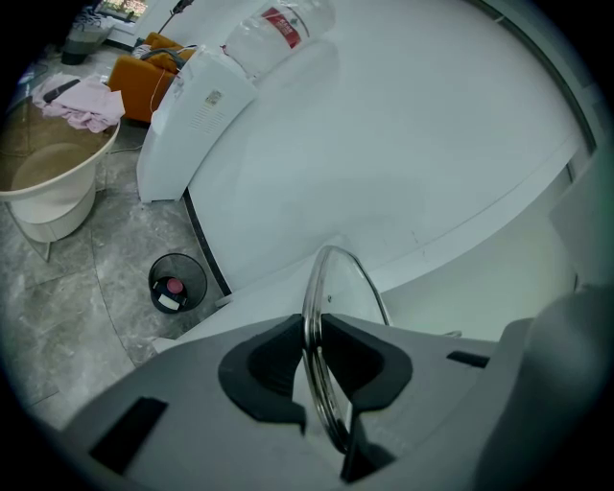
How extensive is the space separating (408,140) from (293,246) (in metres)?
0.561

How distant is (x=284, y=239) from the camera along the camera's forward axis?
577 millimetres

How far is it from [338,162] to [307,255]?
1.163 feet

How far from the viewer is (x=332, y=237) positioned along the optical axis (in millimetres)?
504

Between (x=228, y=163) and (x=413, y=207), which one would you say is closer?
(x=413, y=207)

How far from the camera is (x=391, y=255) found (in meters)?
0.443

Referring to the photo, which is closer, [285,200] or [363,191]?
[363,191]

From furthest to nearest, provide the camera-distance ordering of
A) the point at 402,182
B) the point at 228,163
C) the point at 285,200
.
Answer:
the point at 228,163, the point at 285,200, the point at 402,182

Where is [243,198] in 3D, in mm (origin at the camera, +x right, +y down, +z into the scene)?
(-295, -209, 620)

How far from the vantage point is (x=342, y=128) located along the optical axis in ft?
1.377

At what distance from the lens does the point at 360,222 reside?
46.3 cm

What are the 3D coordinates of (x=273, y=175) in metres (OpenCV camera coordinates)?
(-0.135, -0.276, 0.545)

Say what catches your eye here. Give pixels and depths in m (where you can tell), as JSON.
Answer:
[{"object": "water bottle", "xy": [279, 23]}, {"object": "black bin", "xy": [177, 283], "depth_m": 0.600}]

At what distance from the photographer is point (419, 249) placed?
0.406 meters

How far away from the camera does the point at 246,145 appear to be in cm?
56.4

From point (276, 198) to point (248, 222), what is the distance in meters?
0.182

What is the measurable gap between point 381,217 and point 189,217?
1.153m

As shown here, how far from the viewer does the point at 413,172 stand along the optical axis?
371mm
